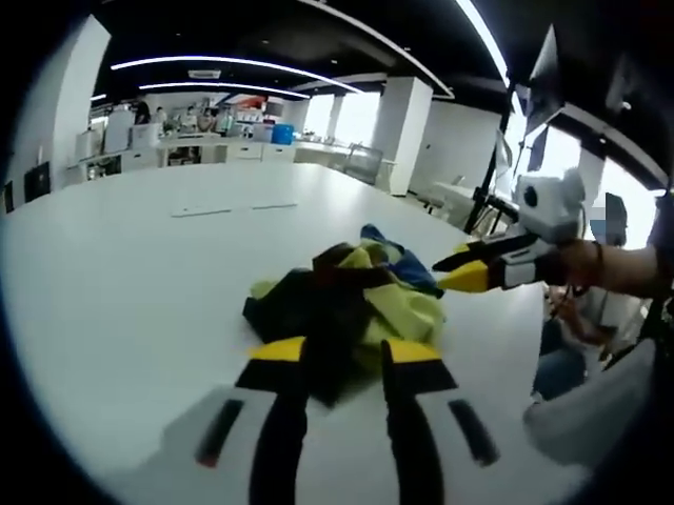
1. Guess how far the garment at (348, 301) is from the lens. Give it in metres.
The range from the camera to the garment at (348, 301) is 0.176 metres.
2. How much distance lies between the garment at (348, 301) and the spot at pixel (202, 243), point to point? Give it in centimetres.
The segment joining the garment at (348, 301) and the spot at pixel (202, 243) has a length of 25.3 centimetres.
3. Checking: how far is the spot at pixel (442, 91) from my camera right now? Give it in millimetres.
The spot at pixel (442, 91) has a depth from the camera of 3662 millimetres.
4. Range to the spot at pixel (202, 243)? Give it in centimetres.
The z-distance from the camera to the spot at pixel (202, 243) is 29.1 centimetres.
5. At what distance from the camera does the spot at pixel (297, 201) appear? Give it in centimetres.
In camera coordinates, the spot at pixel (297, 201) has a depth of 53.5 centimetres.
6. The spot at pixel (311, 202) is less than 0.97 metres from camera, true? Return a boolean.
True
